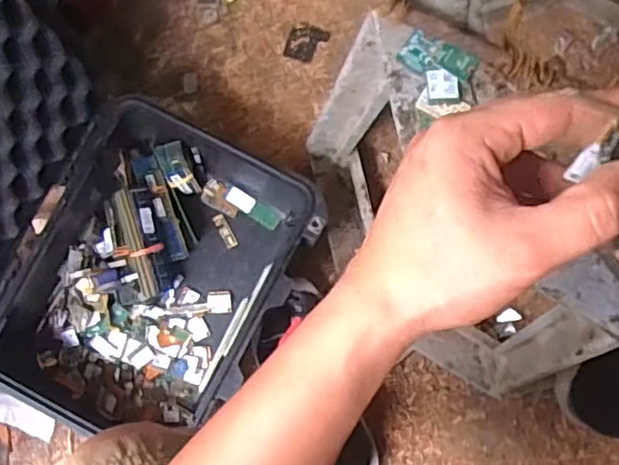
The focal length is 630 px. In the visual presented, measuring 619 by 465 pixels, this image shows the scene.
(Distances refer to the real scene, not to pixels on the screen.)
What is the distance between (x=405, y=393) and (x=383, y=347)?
560 mm

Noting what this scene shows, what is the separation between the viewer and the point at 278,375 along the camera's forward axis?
0.846ft

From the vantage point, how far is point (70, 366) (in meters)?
0.757

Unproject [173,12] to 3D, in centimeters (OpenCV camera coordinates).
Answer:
(-18.6, -28.7, 88.5)

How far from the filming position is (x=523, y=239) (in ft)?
0.785

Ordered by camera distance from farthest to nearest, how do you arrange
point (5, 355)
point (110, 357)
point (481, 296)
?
point (110, 357), point (5, 355), point (481, 296)

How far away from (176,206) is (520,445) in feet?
1.688

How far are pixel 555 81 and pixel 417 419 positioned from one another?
0.457 m

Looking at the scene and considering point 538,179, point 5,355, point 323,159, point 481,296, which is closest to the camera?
point 481,296

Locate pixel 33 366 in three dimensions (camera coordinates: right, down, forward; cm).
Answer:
(-33.2, 16.2, 71.1)

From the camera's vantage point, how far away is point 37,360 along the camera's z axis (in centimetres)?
72.8

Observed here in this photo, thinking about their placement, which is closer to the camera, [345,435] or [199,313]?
[345,435]

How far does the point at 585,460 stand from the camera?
0.746 meters

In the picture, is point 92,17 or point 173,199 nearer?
point 173,199

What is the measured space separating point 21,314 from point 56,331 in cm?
5.5

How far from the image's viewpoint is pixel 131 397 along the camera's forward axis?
73.7cm

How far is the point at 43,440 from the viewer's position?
0.771m

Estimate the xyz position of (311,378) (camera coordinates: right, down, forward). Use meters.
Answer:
(0.000, 0.061, 0.252)

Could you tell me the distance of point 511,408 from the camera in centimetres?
76.4

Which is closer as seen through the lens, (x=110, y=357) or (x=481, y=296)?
(x=481, y=296)

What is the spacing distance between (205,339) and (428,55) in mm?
448

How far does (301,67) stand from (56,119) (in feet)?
1.081

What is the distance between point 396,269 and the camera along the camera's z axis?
0.829ft
